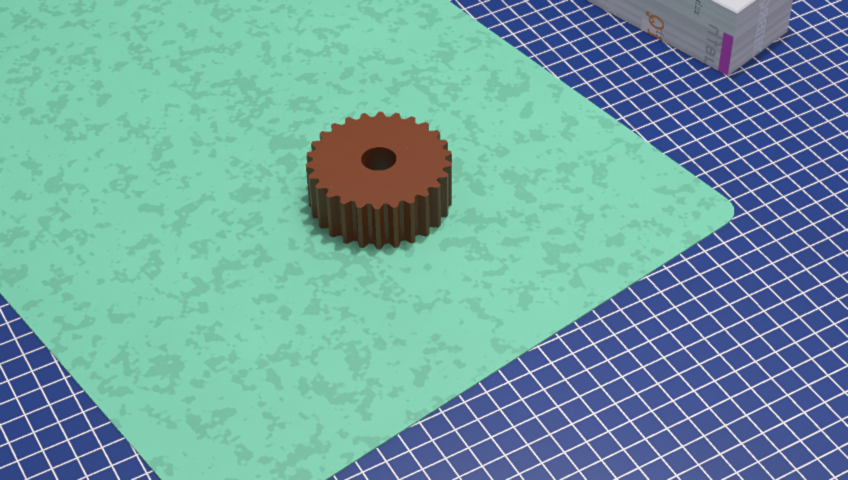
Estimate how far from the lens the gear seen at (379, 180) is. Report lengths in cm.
65.6 centimeters
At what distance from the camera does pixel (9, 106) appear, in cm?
73.0 centimeters
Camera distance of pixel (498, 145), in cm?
70.6 centimeters
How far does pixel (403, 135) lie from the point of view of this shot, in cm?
67.6 centimeters
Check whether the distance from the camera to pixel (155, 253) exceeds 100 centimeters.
no
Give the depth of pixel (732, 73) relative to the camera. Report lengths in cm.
74.1 centimeters
